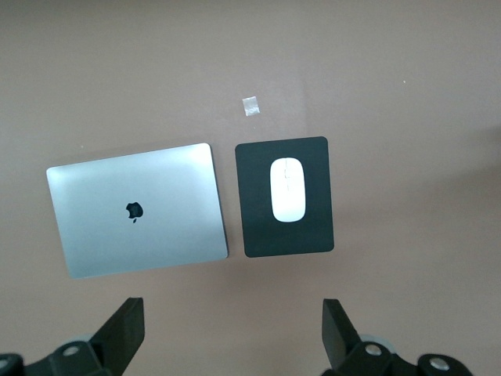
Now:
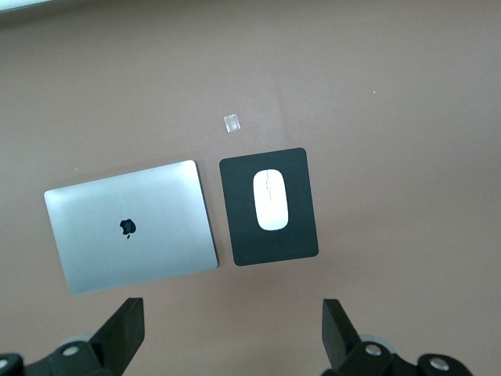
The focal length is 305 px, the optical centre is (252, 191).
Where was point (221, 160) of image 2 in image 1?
[238, 145]
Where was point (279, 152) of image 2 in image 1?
[300, 140]
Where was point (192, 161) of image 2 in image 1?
[206, 144]
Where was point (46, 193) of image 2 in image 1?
[48, 170]
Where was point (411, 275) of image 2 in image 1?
[427, 275]
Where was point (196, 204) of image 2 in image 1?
[208, 190]
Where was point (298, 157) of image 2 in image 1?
[319, 146]
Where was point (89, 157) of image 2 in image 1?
[96, 134]
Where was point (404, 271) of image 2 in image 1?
[420, 271]
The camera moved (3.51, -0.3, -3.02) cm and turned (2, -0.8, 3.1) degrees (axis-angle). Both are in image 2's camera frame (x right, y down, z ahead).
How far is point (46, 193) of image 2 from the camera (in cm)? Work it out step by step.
Match in image 1: (48, 170)
Lens distortion: small
With the camera's turn undone = (48, 170) rotated by (-2, 0.8, -3.1) degrees = (54, 192)
Shift in x = 54 - 46 = 8 px, too small to triangulate
Depth ≈ 58.1 cm
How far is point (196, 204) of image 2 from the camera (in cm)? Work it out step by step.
Match in image 1: (208, 190)
Lens distortion: small
With the camera's turn undone = (208, 190) rotated by (-2, 0.8, -3.1) degrees = (213, 203)
Shift in x = 213 - 196 = 17 px
Pixels from centre = 213 - 252 = -39 px
Depth = (focal length * move right - pixels from centre * move ahead) / shift = (305 * 3.51 - (-39) * (-3.02)) / 17 = (1070.55 - 117.78) / 17 = 952.77 / 17 = 56.0 cm
